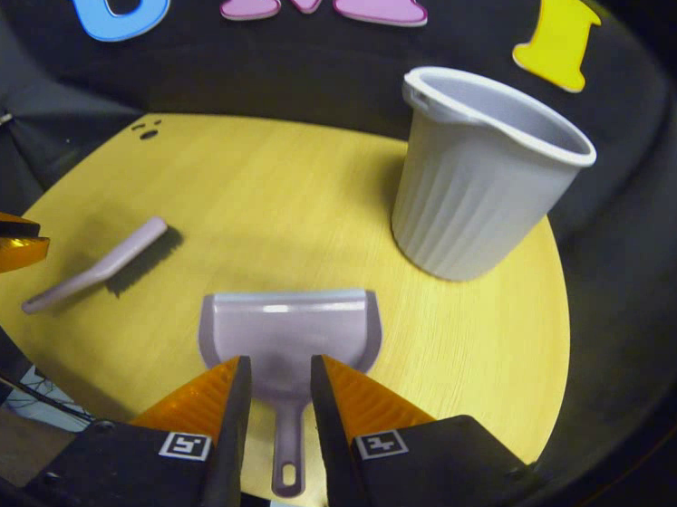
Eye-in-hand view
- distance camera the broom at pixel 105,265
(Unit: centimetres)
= 25.5
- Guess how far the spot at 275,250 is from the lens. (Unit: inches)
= 14.5
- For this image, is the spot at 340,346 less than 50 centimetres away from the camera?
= yes
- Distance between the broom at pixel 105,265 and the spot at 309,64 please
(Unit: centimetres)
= 54.1
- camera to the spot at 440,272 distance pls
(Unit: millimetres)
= 341
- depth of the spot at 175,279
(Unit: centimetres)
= 32.3
